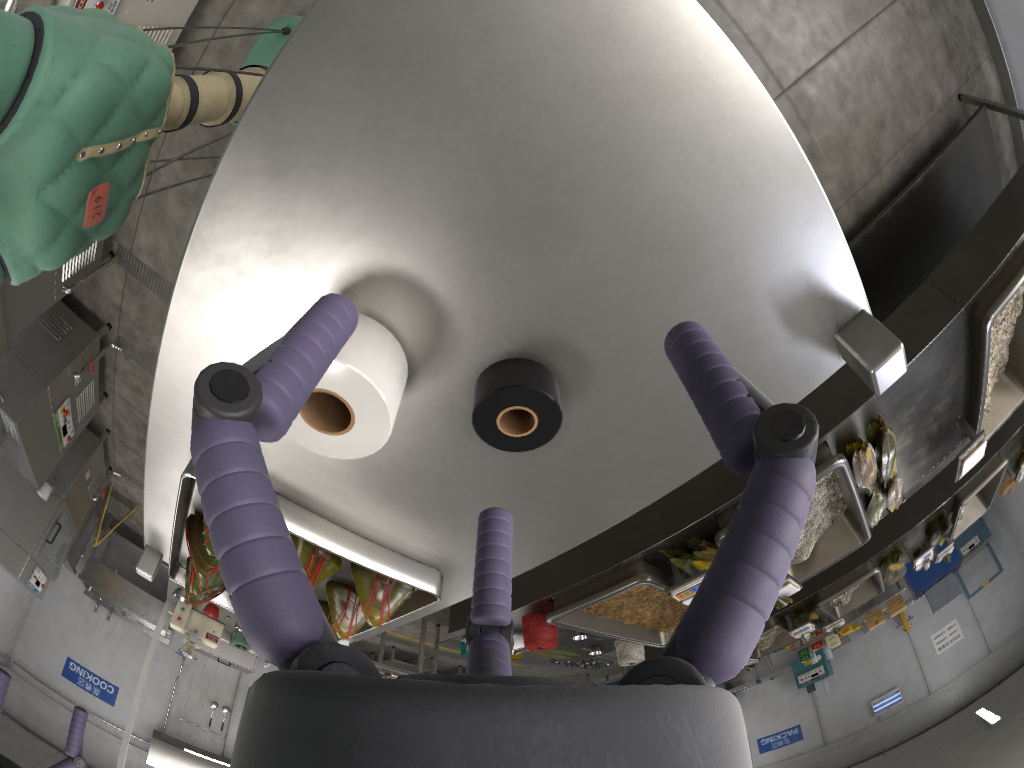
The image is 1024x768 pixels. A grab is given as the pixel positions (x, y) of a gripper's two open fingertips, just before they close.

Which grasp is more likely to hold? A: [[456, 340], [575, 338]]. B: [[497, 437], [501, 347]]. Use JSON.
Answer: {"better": "B", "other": "misses"}

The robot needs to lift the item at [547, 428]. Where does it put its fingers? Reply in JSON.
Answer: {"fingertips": [[458, 399], [573, 395]]}

